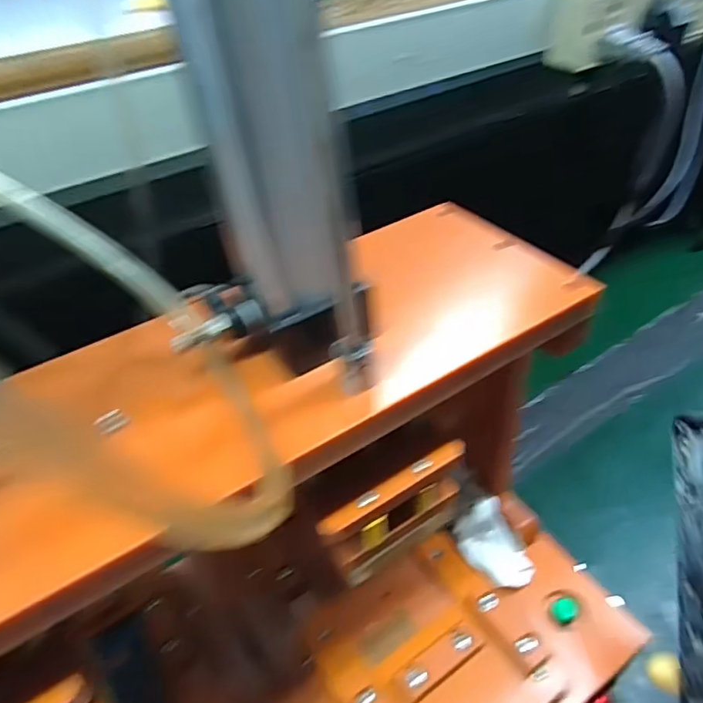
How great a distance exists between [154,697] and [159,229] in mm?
284

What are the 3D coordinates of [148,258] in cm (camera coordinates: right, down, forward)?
(-10.4, -4.7, 29.8)

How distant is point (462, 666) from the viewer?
1.015ft

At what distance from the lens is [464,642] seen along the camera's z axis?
31.9 centimetres

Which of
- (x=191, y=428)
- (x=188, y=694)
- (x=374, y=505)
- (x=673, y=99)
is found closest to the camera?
(x=191, y=428)

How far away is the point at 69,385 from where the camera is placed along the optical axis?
0.787 feet

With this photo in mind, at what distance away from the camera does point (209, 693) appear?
0.334 metres

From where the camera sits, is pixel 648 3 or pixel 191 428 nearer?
pixel 191 428

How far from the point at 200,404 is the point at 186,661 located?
218mm

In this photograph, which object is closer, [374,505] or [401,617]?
[374,505]

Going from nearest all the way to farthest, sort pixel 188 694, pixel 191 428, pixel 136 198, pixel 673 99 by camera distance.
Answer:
pixel 191 428
pixel 136 198
pixel 188 694
pixel 673 99

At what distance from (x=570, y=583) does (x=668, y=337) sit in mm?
514

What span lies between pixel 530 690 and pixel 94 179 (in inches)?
14.29

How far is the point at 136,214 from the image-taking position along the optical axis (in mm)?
289

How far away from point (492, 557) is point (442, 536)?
0.132 feet

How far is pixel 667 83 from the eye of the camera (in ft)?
1.257

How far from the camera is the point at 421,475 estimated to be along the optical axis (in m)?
0.246

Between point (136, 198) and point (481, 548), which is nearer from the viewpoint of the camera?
point (136, 198)

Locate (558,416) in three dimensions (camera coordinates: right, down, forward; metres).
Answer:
(0.259, 0.082, 0.654)

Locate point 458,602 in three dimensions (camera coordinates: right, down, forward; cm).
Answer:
(7.1, 16.7, 34.2)

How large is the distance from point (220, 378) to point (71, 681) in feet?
0.407

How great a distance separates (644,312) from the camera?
3.277ft

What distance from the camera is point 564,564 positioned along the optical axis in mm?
397
